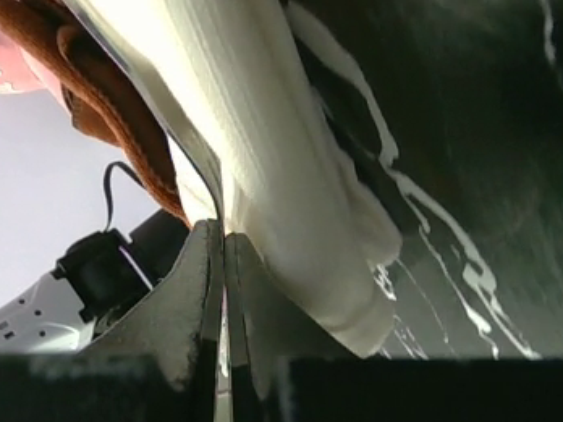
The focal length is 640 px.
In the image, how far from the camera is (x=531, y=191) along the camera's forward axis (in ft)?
0.276

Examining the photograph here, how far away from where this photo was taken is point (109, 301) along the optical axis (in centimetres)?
57.5

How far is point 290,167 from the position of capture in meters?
0.102

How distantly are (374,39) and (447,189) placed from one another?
0.097 ft

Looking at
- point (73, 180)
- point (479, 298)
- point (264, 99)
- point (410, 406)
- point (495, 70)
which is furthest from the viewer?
point (73, 180)

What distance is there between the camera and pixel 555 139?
72mm

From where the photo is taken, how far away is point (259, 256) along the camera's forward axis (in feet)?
0.397

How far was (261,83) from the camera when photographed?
92mm

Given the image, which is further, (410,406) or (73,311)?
(73,311)

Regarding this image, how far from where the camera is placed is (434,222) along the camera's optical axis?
0.121 metres

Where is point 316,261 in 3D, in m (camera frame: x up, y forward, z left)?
(-0.009, 0.113, -0.006)

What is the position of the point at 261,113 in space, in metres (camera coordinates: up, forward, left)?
(0.015, 0.095, 0.003)

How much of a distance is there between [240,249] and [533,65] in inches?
2.60

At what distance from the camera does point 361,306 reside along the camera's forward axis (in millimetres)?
120

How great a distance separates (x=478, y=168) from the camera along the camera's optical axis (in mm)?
92

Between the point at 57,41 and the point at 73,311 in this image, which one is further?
the point at 73,311

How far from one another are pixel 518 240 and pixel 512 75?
0.113ft

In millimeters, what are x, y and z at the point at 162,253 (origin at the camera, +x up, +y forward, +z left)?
(-39, 598, 113)

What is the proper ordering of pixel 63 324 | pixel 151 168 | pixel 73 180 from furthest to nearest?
pixel 73 180
pixel 63 324
pixel 151 168

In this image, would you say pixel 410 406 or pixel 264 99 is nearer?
pixel 410 406

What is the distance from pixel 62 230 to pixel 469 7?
899 millimetres

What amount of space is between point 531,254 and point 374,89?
0.112 feet
